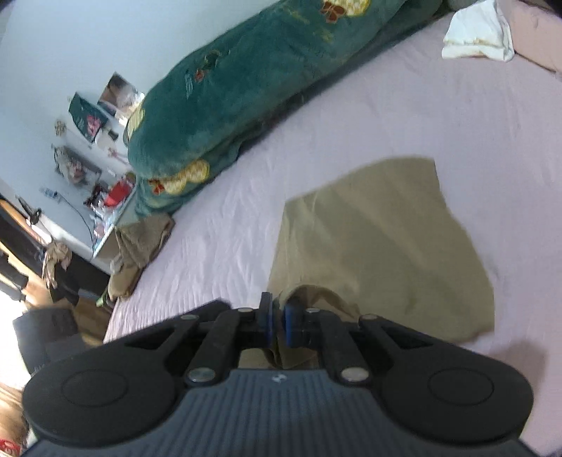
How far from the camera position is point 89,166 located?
1.650m

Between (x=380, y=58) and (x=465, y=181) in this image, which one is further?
(x=380, y=58)

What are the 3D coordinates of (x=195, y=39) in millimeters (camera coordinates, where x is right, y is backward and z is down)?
(-419, -990, -965)

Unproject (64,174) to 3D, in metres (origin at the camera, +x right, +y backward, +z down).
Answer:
(-1.787, -1.577, -0.482)

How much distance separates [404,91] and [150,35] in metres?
1.310

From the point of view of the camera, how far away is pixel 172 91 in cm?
75.5

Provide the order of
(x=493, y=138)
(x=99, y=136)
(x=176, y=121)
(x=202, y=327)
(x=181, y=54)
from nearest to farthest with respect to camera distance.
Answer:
1. (x=202, y=327)
2. (x=493, y=138)
3. (x=176, y=121)
4. (x=181, y=54)
5. (x=99, y=136)

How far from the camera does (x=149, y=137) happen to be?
751mm

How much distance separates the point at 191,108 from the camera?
2.256 ft

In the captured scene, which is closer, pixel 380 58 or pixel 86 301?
pixel 380 58

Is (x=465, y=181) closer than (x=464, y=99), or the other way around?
(x=465, y=181)

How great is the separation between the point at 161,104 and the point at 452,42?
878 millimetres

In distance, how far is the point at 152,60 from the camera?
1.065 m

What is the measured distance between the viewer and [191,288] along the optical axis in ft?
1.675

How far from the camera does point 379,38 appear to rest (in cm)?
53.4

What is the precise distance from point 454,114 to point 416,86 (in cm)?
14.5

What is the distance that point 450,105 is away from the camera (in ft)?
0.972

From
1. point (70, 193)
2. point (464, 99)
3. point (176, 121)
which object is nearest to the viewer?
point (464, 99)

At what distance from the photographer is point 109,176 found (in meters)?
1.727

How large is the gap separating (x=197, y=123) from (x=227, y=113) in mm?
99

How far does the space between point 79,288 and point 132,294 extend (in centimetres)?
152.3

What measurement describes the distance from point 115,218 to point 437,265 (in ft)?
5.702

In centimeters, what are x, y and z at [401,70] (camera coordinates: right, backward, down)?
(27.1, -44.8, -35.9)
